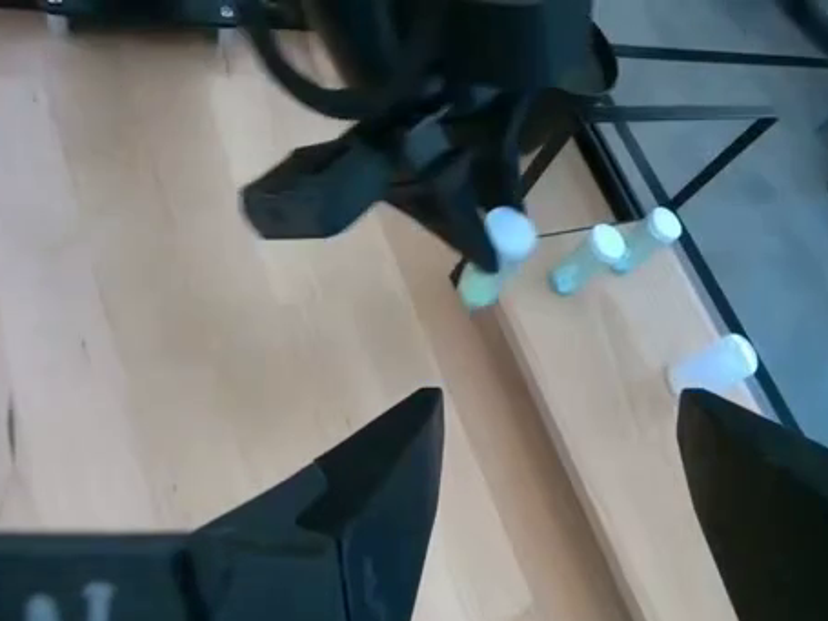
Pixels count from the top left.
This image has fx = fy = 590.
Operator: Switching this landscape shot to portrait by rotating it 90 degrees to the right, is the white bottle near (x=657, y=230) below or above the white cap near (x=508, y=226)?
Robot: below
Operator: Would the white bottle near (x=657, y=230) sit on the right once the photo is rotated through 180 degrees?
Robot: no
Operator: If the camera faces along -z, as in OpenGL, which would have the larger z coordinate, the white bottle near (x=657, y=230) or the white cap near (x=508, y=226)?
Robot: the white cap
